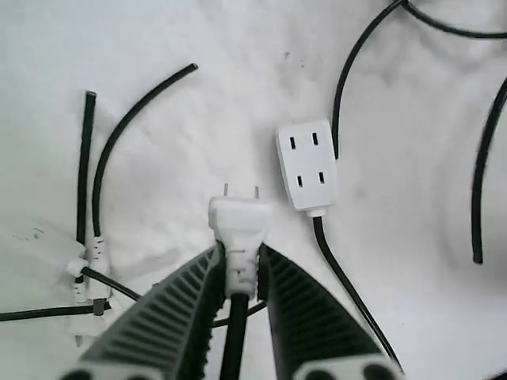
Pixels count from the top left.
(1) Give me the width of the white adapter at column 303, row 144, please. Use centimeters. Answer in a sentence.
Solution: In reality, the white adapter at column 303, row 144 is 3.1 cm wide.
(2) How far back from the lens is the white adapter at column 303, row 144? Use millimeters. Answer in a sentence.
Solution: The estimated depth of the white adapter at column 303, row 144 from the camera is 208 mm.
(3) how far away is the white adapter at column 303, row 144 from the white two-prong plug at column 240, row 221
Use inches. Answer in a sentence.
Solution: The estimated distance from the white adapter at column 303, row 144 to the white two-prong plug at column 240, row 221 is 3.7 in.
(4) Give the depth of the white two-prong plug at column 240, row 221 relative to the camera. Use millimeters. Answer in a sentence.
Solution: From where the picture was taken, the white two-prong plug at column 240, row 221 is about 127 mm away.
